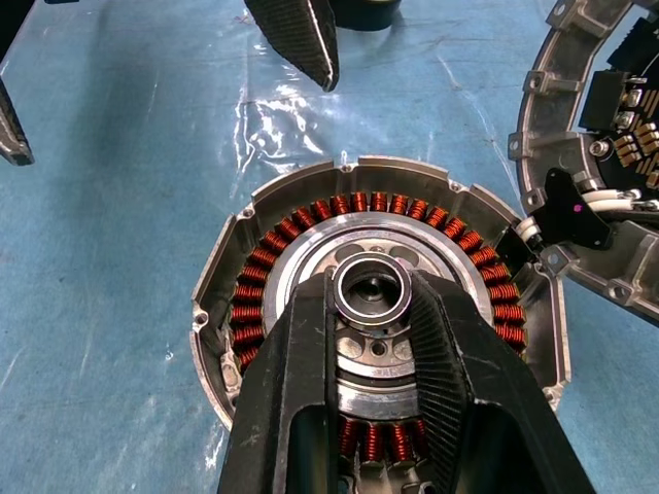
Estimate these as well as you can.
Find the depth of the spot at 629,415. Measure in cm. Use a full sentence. The estimated depth of the spot at 629,415 from the camera is 11.7 centimeters.
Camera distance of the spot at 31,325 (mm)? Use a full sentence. The range from the camera to the spot at 31,325 is 128 millimeters.
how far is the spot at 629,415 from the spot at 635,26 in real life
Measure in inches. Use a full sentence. As the crow flies, the spot at 635,26 to the spot at 629,415 is 4.1 inches.
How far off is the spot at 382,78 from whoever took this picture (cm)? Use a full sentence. The distance from the camera to the spot at 382,78 is 19.7 centimeters.
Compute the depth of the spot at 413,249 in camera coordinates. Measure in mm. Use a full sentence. The spot at 413,249 appears at a camera distance of 115 millimeters.
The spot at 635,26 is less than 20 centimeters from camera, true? yes
